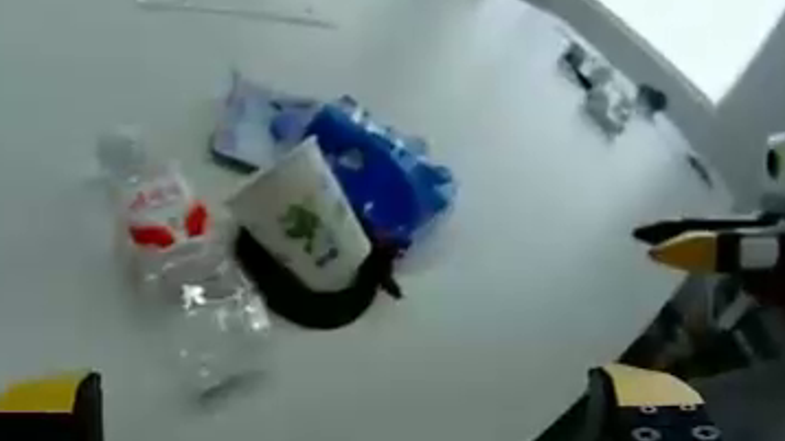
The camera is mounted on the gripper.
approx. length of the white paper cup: 0.088 meters
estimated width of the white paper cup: 0.058 meters
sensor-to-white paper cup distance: 0.270 meters
